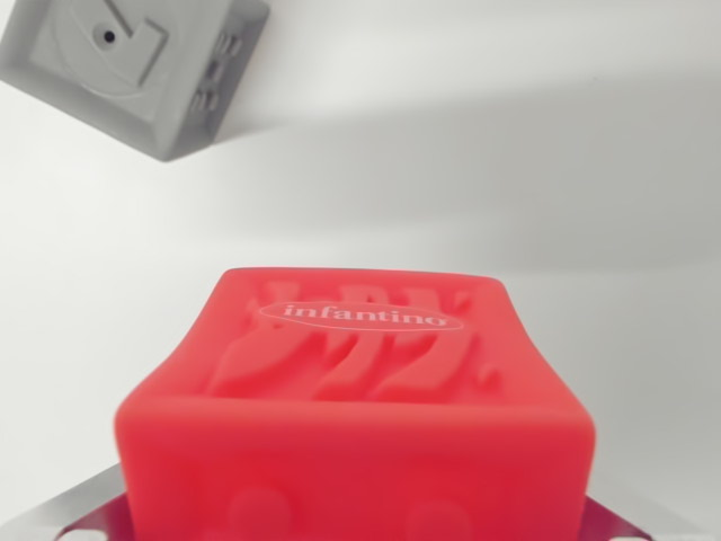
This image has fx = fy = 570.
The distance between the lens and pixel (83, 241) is 23.2 cm.
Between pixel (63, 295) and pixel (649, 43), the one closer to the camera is pixel (649, 43).
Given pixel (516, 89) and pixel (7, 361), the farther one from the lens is pixel (7, 361).
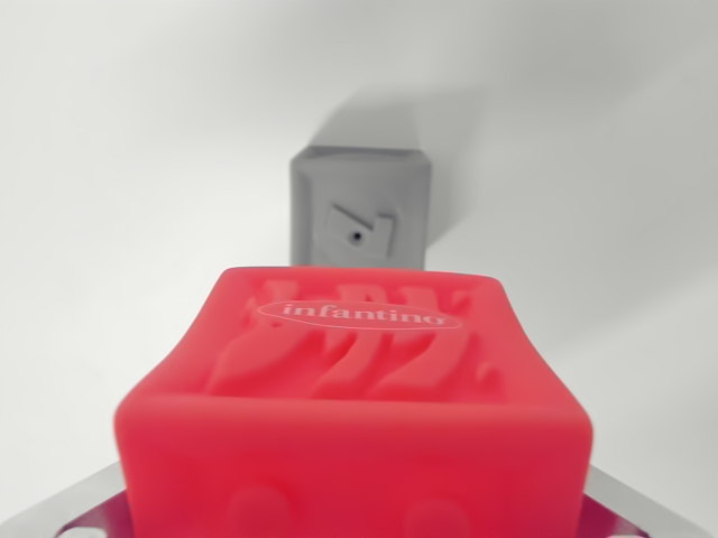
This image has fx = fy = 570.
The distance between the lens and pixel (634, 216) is 27.2 cm.
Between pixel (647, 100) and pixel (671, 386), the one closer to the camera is pixel (647, 100).
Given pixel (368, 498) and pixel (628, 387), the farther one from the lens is pixel (628, 387).
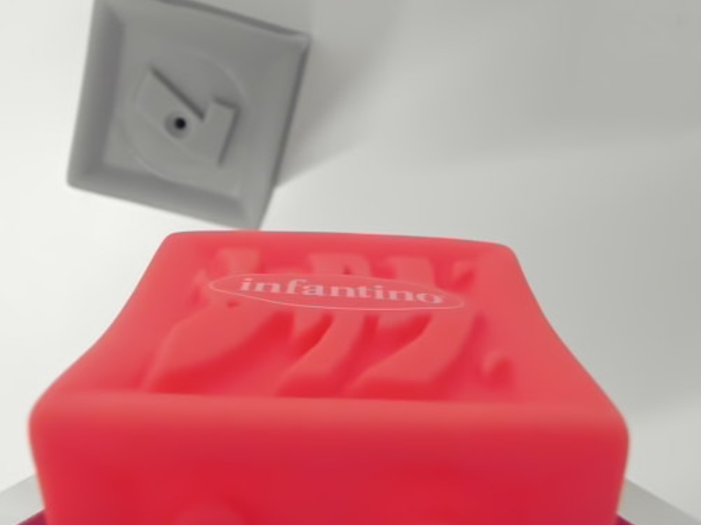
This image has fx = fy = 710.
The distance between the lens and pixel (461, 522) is 7.4 cm.
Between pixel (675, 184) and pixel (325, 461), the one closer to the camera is pixel (325, 461).
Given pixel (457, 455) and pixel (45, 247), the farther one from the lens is pixel (45, 247).
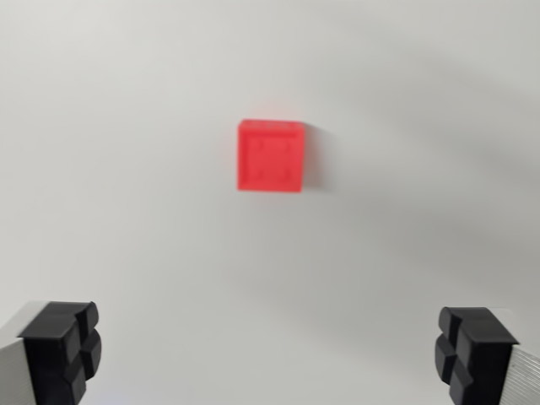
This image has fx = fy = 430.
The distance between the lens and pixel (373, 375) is 46.5 cm.
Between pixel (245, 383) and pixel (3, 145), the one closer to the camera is pixel (3, 145).
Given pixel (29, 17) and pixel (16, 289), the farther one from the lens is pixel (16, 289).
